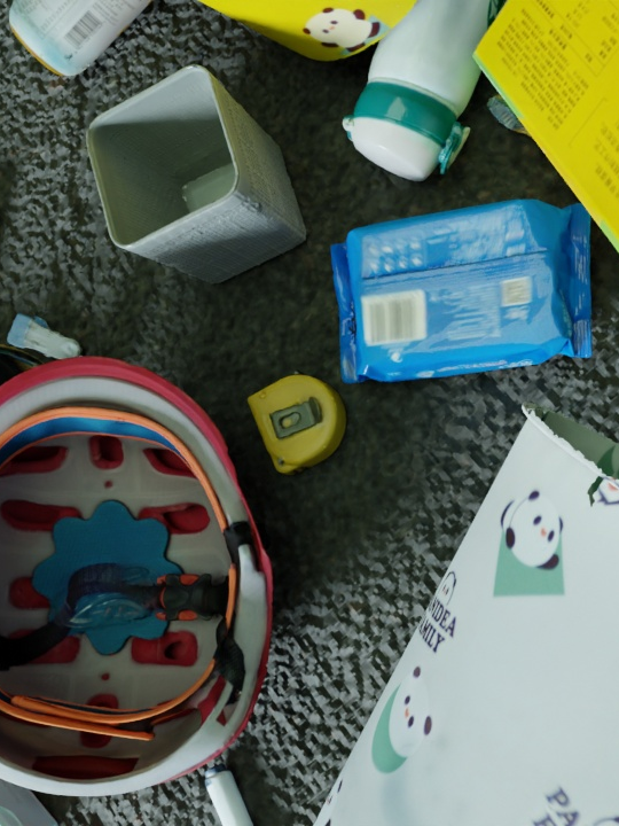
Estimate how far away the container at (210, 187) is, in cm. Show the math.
Endpoints: (143, 90), (231, 278)
True size ≈ 13.1 cm
Apparent size = √((231 - 143)² + (278 - 90)²) = 208 px
Focal length ≈ 1050 px
Distance from the camera = focal length · true size / apparent size = 1050 · 13.1 / 208 = 66.1 cm
